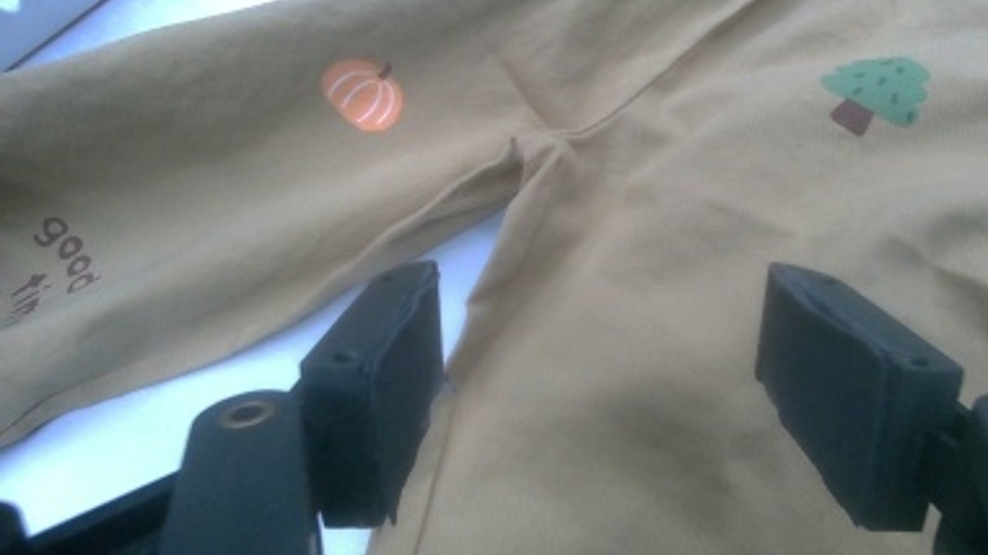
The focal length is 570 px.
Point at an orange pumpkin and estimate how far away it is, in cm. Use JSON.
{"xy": [361, 94], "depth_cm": 19.1}
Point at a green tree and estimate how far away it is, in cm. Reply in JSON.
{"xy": [880, 92], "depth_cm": 17.5}
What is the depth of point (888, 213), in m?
0.159
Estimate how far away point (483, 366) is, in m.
0.164
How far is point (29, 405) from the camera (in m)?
0.173
